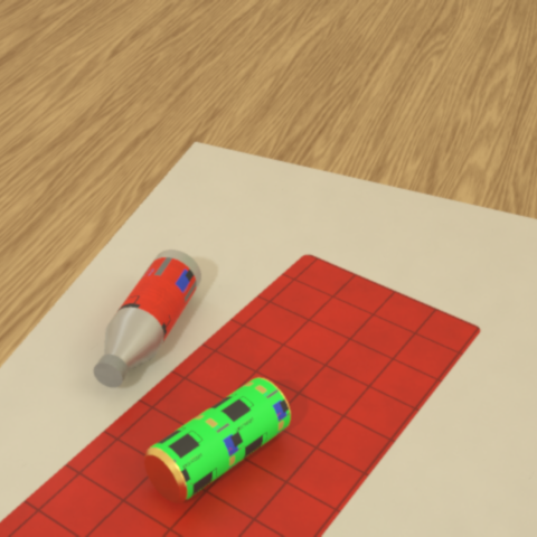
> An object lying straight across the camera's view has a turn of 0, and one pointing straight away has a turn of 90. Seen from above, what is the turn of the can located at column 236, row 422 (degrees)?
46°
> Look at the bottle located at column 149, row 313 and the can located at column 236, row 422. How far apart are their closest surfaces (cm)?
8.7 centimeters
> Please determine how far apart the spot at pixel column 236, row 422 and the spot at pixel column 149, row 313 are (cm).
16.4 centimeters
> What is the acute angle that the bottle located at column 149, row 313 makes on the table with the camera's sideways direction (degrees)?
72°
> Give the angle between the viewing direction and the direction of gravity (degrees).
53°
